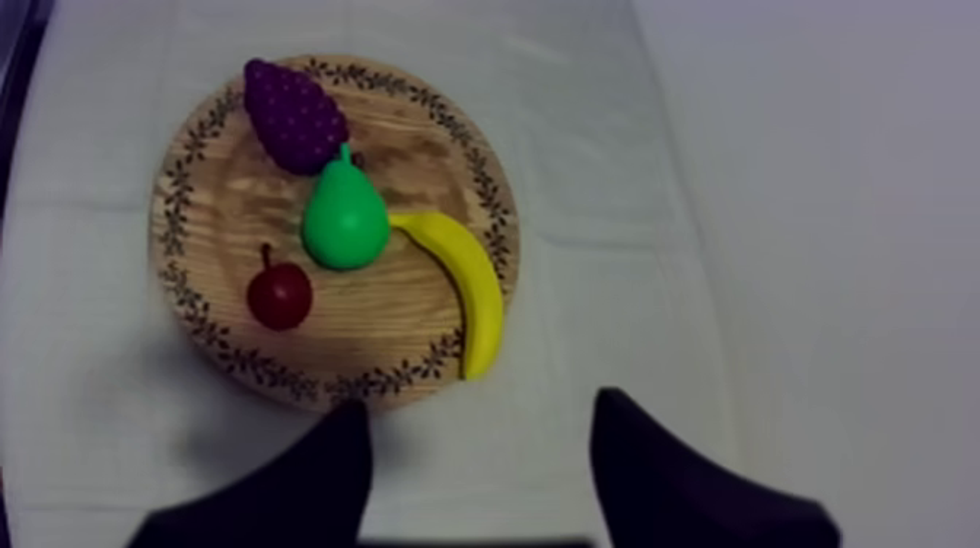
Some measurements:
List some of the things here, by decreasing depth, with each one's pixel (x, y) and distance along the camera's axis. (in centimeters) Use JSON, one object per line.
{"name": "yellow banana", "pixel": [449, 241], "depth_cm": 43.7}
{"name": "round wooden plate", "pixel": [388, 333], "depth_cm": 42.6}
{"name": "purple grape bunch", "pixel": [295, 120], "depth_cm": 38.3}
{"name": "green pear", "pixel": [344, 222], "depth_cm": 38.0}
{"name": "red cherry", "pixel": [279, 296], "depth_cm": 36.1}

